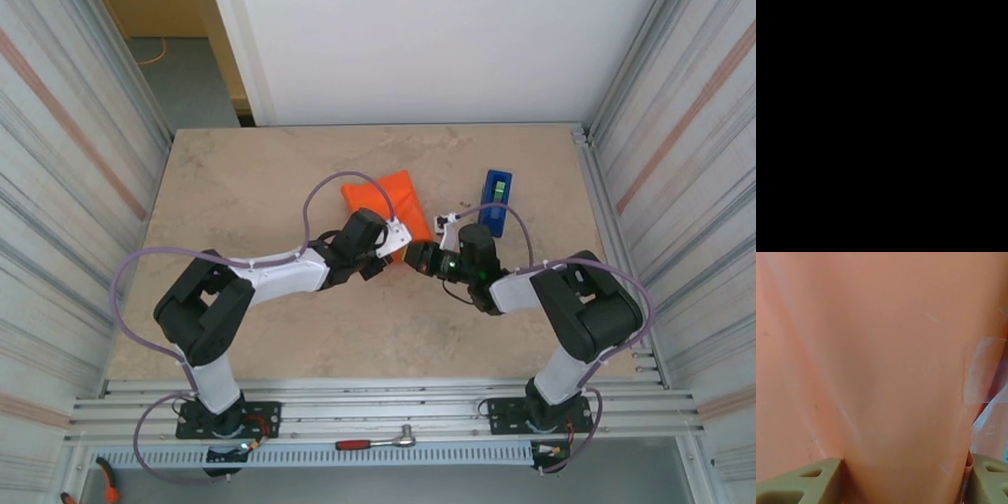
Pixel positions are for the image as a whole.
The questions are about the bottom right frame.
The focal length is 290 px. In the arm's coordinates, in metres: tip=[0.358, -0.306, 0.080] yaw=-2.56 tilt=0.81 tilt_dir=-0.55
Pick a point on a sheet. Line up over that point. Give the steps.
Sheet: at (873, 320)
Where the gripper would land: (901, 468)
Error right in the image ~ -0.001 m
Error up in the image ~ 0.044 m
Image right, in the arm's axes = (cos(yaw), sin(yaw)) = (cos(-2.56), sin(-2.56)) = (-0.836, -0.549)
Image up, in the arm's axes = (-sin(yaw), cos(yaw)) = (0.549, -0.836)
Move = error right * image right + error up * image up = -0.001 * (-0.836, -0.549) + 0.044 * (0.549, -0.836) = (0.025, -0.036) m
New position = tip + move = (0.358, -0.306) + (0.025, -0.036) = (0.383, -0.342) m
Length of the move = sqrt(0.025**2 + (-0.036)**2) = 0.044 m
Lined up before moving (within 0.02 m)? 0.044 >= 0.02, so no
